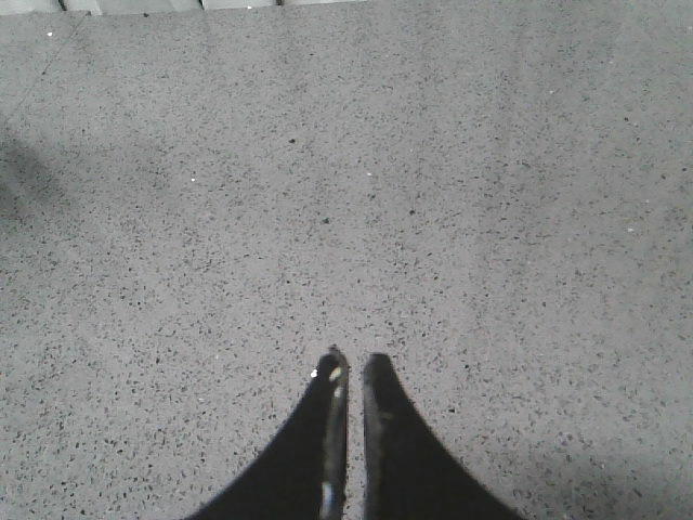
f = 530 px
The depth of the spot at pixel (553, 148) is 39 centimetres.
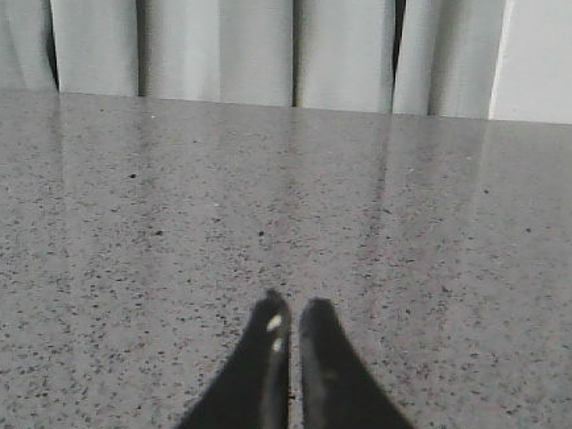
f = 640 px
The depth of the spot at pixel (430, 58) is 62 centimetres.
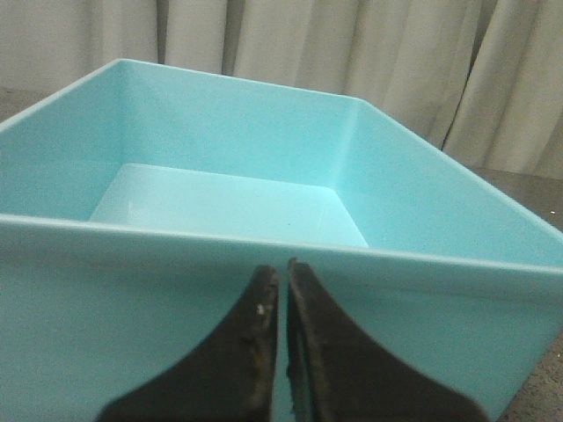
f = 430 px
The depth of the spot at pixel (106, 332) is 15 centimetres.
